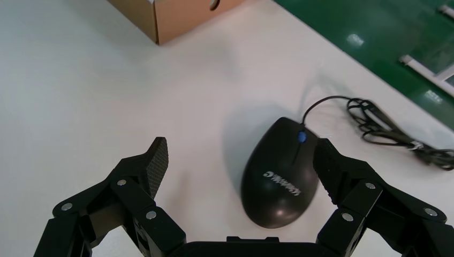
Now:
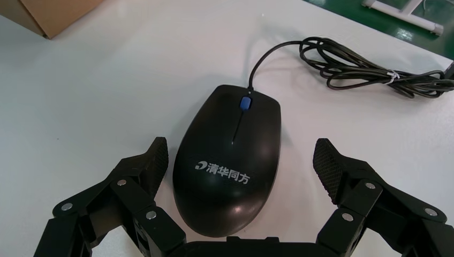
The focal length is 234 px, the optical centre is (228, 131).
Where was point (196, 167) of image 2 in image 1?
[264, 174]
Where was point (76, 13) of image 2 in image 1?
[182, 30]
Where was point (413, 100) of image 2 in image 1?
[428, 168]
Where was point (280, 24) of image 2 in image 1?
[334, 77]
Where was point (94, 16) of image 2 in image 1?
[192, 35]
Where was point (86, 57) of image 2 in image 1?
[184, 66]
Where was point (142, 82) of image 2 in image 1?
[222, 98]
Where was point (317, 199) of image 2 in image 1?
hidden
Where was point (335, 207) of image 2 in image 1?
hidden
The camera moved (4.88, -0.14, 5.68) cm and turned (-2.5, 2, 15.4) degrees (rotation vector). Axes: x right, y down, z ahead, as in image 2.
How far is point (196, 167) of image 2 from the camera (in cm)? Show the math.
Match in image 1: (264, 174)
Lens distortion: small
Corrected for the turn = (264, 174) rotated by (2.5, -2, -15.4) degrees = (264, 154)
Parallax in x = 264 - 196 = 68 px
Pixels from centre = 264 - 228 = 36 px
Depth = (focal length × move right - pixels from centre × move ahead) / parallax = (234 × 4.88 - 36 × 5.68) / 68 = (1141.92 - 204.48) / 68 = 937.44 / 68 = 13.8 cm
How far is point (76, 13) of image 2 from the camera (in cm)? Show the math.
Match in image 1: (182, 30)
Lens distortion: small
Corrected for the turn = (182, 30) rotated by (2.5, -2, -15.4) degrees = (145, 34)
Parallax in x = 145 - 76 = 69 px
Pixels from centre = 145 - 228 = -83 px
Depth = (focal length × move right - pixels from centre × move ahead) / parallax = (234 × 4.88 - (-83) × 5.68) / 69 = (1141.92 - (-471.44)) / 69 = 1613.36 / 69 = 23.4 cm
